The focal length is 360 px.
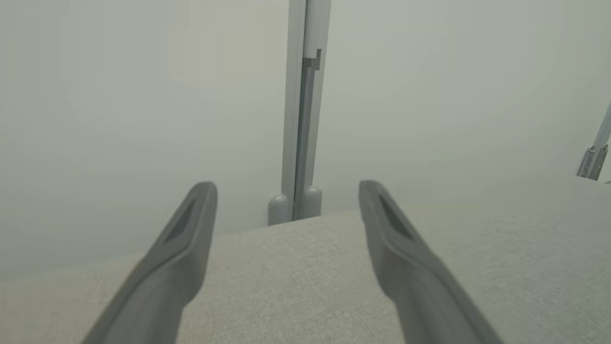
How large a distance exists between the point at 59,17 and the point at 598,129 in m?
1.353

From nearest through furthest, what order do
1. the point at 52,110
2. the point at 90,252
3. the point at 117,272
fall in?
1. the point at 117,272
2. the point at 52,110
3. the point at 90,252

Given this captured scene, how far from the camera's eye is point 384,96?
694 millimetres

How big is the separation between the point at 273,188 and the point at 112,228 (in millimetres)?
275

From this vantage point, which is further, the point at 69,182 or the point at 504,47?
the point at 504,47

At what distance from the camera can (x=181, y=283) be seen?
7.5 centimetres

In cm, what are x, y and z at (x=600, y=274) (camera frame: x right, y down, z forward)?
(25.5, 8.8, 31.0)

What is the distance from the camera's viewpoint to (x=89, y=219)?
528mm

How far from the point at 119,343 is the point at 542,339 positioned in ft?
0.906

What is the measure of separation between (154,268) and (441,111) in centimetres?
78.5

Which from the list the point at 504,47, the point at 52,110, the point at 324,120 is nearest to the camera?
the point at 52,110

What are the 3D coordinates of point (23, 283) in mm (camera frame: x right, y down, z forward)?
(-226, 90, 275)

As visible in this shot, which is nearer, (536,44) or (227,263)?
(227,263)

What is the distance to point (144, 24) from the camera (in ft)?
1.512

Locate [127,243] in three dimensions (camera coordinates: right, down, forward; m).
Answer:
(-0.289, 0.117, 0.572)

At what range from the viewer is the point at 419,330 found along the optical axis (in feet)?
0.230

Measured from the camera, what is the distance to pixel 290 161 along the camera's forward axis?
0.661 m

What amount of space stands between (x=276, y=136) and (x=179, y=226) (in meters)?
0.543

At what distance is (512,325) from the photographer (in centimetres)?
25.0

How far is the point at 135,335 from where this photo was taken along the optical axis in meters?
0.060

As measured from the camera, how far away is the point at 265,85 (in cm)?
57.4

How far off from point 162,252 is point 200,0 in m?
0.489

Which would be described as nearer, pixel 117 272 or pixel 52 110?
pixel 117 272
